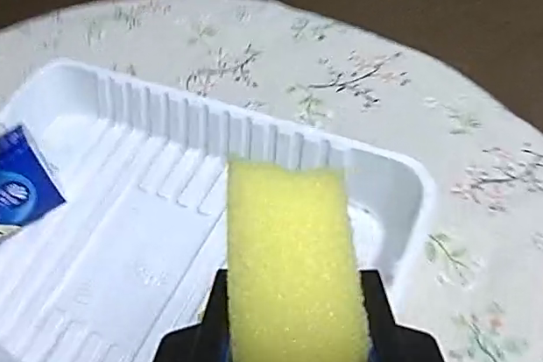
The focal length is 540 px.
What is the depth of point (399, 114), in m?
0.322
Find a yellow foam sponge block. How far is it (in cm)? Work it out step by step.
Location: (300, 339)
Opposite edges: (227, 289), (359, 285)
Size in pixels = √((359 − 227)² + (289 − 285)²) = 132 px
Real size ≈ 2.4 cm
Depth = focal length × real size ÷ size in pixels = 540 × 2.4 ÷ 132 = 9.8 cm
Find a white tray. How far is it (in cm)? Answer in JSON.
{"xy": [52, 315], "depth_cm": 25.7}
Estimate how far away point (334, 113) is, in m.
0.328
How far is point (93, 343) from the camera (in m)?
0.247
